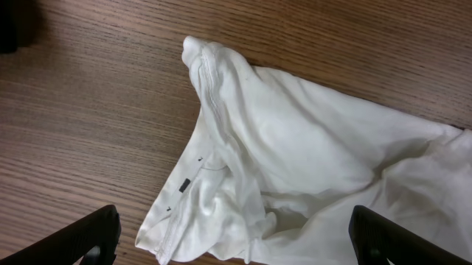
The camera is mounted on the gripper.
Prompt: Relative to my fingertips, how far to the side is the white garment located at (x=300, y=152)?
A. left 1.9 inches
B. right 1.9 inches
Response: B.

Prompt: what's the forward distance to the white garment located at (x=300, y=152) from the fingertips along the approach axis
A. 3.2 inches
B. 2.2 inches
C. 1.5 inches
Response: A.

